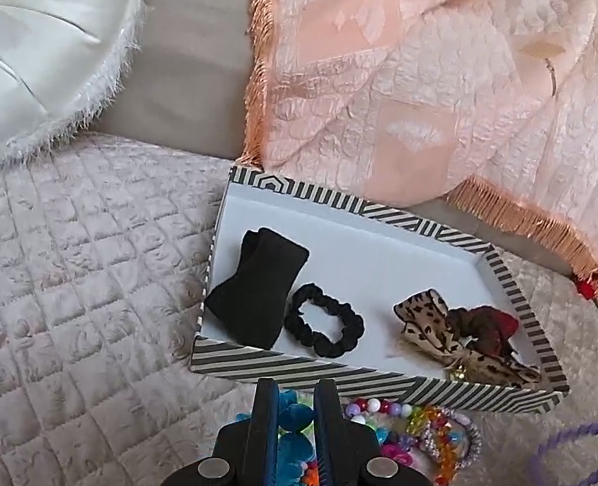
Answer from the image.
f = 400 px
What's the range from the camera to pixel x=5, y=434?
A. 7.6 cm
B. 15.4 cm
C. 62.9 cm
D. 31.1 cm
B.
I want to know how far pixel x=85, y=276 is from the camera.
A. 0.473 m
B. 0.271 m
B.
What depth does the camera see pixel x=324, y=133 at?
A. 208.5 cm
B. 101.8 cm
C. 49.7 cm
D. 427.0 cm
C.
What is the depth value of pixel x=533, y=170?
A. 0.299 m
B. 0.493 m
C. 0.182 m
B.
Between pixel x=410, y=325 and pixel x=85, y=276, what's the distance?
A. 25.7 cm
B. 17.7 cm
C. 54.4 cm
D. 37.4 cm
A.
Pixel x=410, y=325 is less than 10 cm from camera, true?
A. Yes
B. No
B.
